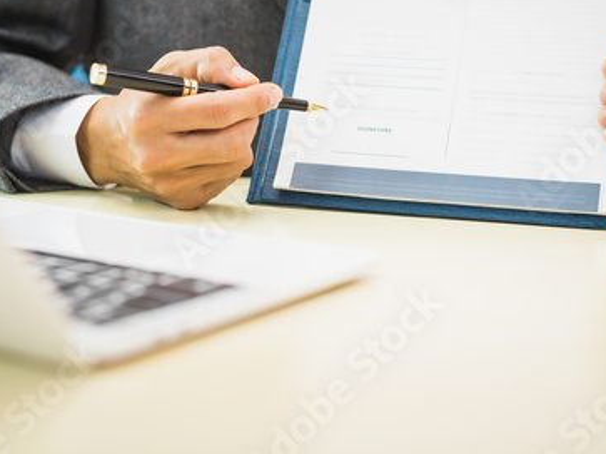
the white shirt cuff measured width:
7.8 cm
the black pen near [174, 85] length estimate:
14.2 cm
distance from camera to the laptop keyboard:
52.0 cm
